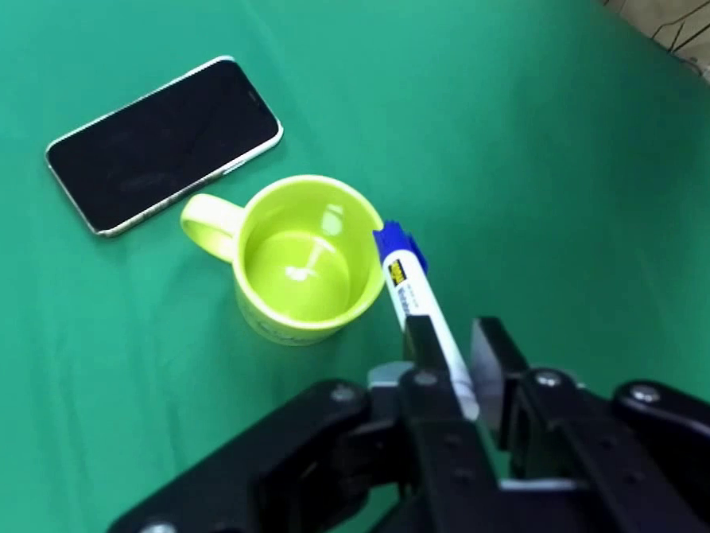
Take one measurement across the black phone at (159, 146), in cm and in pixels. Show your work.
True span: about 14.7 cm
Opposite edges: (68, 197), (257, 92)
Span in the image = sqrt((257 - 68)^2 + (197 - 92)^2) = 216 px
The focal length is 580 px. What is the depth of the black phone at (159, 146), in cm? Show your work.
Depth = focal length * true span / span in the image = 580 * 14.7 / 216 = 39.5 cm
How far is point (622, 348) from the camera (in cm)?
43.9
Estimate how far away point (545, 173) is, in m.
0.455
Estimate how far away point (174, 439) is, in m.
0.368
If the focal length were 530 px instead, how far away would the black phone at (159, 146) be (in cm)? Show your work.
Depth = focal length * true span / span in the image = 530 * 14.7 / 216 = 36.1 cm
